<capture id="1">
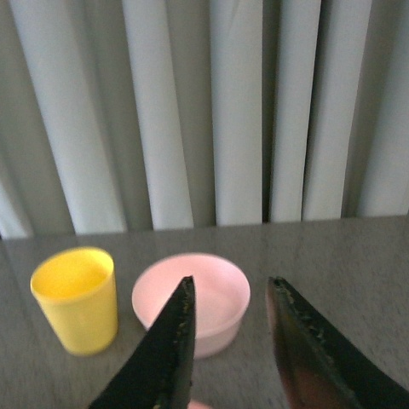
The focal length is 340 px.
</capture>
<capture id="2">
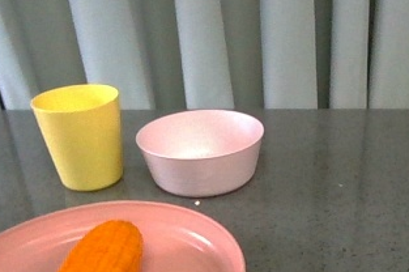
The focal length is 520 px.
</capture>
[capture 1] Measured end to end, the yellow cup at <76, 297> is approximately 111 mm.
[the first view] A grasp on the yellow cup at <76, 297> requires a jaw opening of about 71 mm.
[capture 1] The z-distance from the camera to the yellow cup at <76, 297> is 298 mm.
